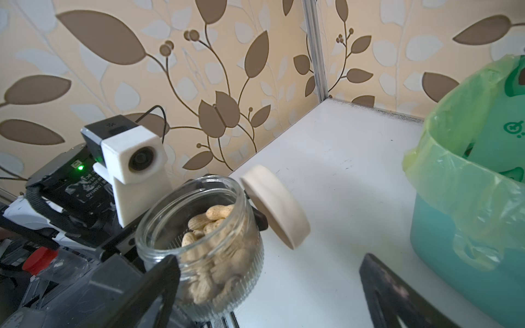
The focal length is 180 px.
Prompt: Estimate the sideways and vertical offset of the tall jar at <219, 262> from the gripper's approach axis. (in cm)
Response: Move 3.1 centimetres to the left and 2.0 centimetres down.

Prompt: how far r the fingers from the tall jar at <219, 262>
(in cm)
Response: 4.0 centimetres in a straight line.

